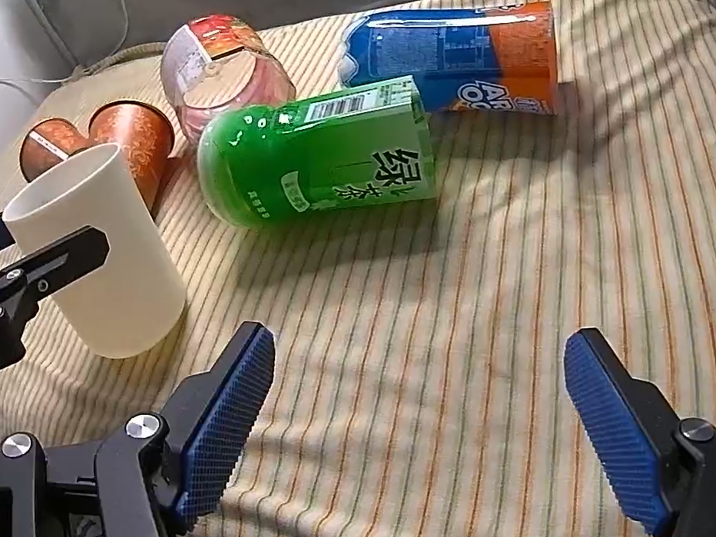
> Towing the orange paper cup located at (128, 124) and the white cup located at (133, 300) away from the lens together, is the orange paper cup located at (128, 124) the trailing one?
No
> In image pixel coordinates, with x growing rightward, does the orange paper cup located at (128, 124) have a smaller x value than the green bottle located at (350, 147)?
Yes
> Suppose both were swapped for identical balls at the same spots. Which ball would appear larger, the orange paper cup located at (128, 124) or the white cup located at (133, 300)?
The white cup
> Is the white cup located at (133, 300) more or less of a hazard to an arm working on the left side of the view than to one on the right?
More
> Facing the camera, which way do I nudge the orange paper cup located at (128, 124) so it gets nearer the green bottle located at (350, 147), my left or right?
Left
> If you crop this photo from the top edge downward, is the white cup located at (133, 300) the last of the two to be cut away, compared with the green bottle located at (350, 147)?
Yes
